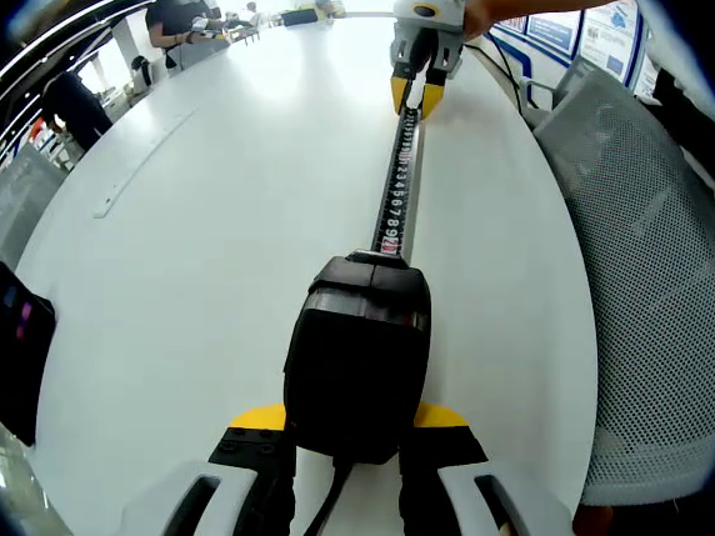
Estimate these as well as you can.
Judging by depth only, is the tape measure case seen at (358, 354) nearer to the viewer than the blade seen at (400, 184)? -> yes
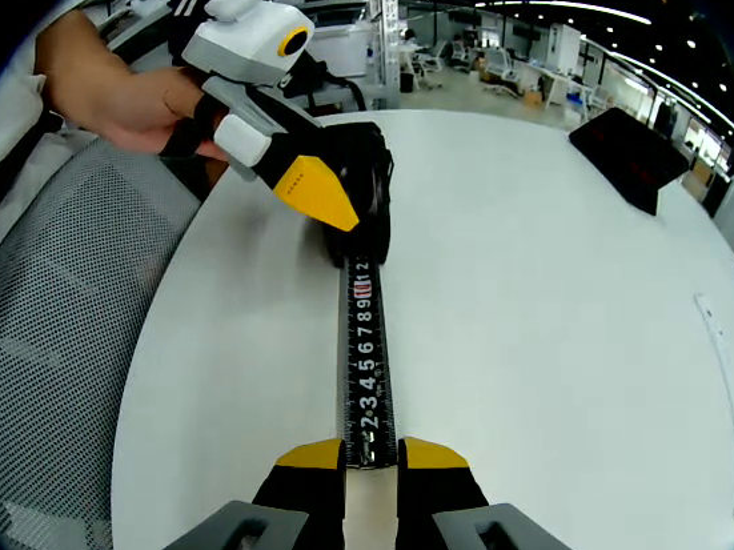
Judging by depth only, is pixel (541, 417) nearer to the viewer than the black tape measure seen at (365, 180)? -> yes
